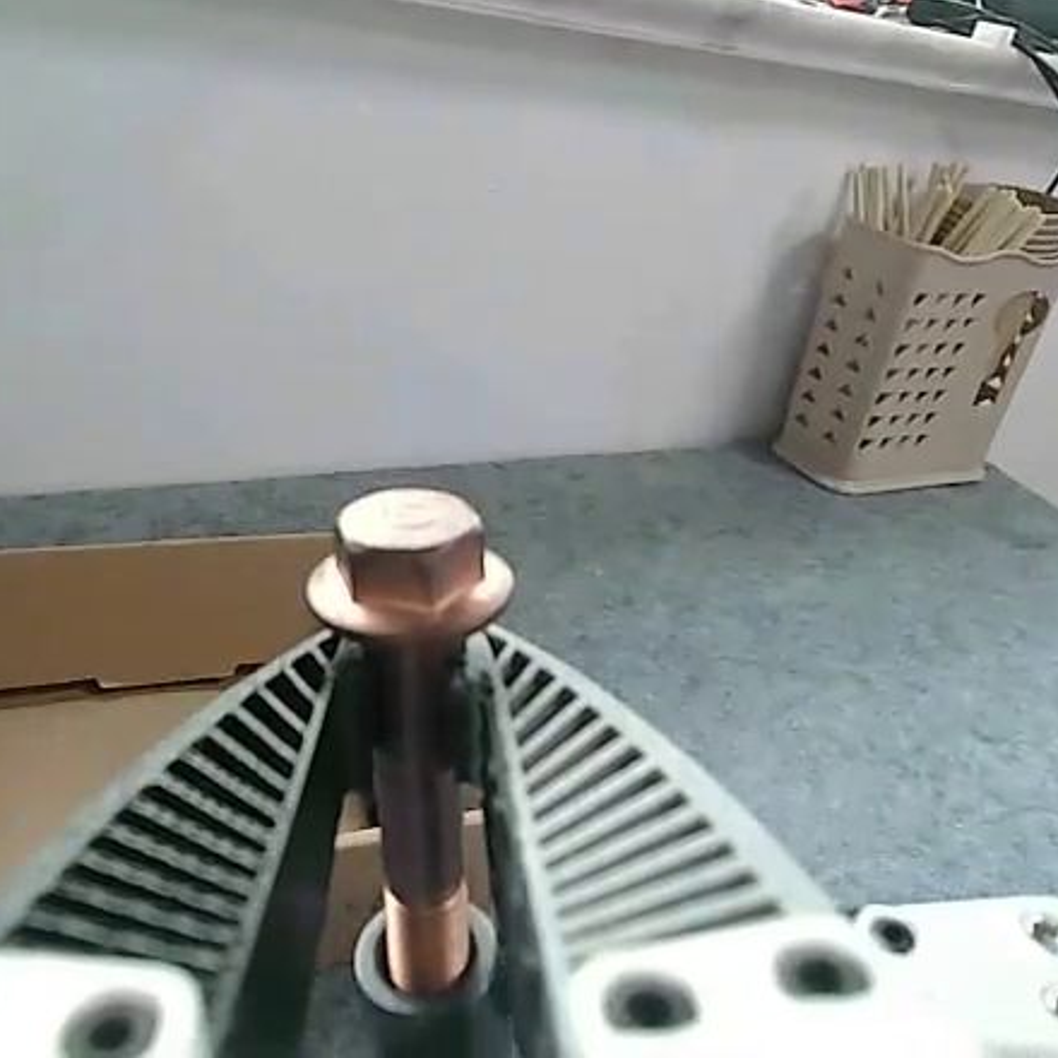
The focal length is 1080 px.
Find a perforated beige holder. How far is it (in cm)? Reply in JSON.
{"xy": [922, 342], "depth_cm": 66.1}
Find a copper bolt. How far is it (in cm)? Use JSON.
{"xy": [409, 583], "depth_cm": 11.5}
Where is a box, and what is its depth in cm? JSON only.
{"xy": [73, 655], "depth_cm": 38.9}
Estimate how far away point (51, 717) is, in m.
0.38
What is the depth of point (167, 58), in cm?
44.7
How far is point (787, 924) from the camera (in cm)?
8.0
